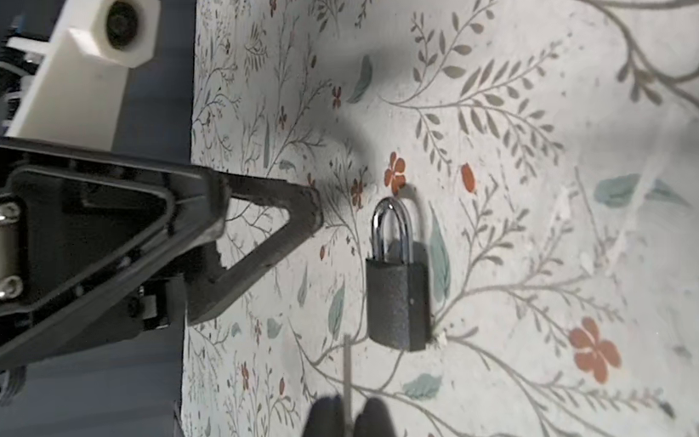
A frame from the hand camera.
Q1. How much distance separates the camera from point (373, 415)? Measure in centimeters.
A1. 9.3 cm from the camera.

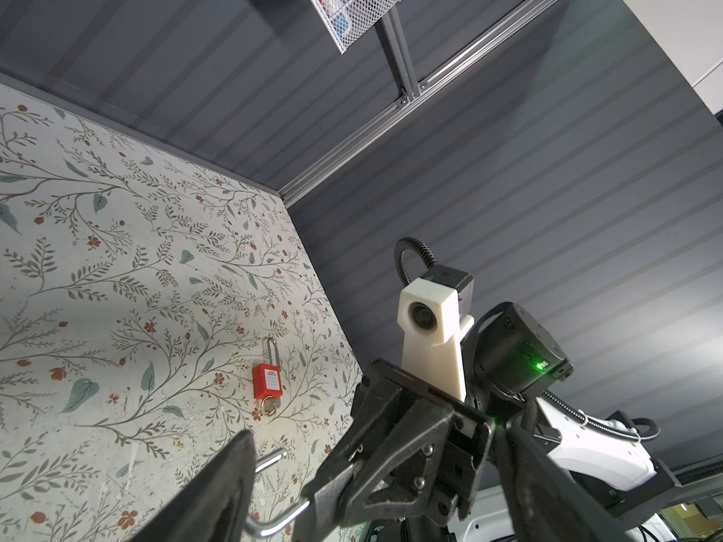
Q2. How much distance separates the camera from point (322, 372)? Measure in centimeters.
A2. 64.3 cm from the camera.

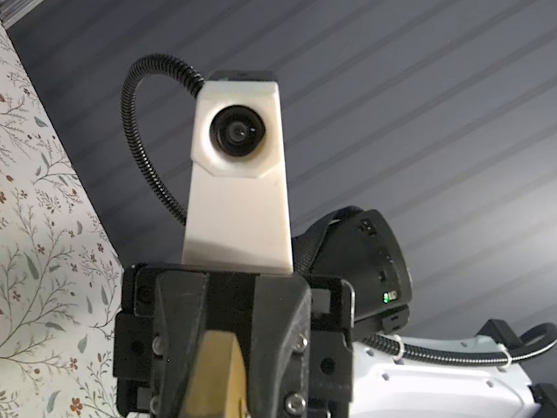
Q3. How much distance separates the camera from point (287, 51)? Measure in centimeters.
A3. 73.9 cm from the camera.

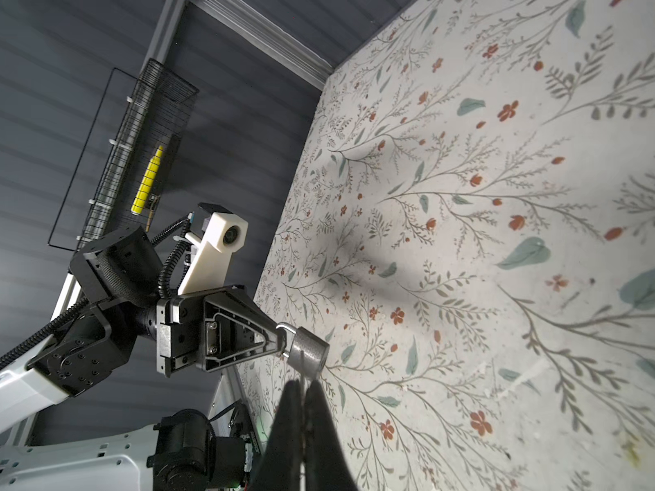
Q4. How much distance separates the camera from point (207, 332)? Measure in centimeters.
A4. 24.1 cm from the camera.

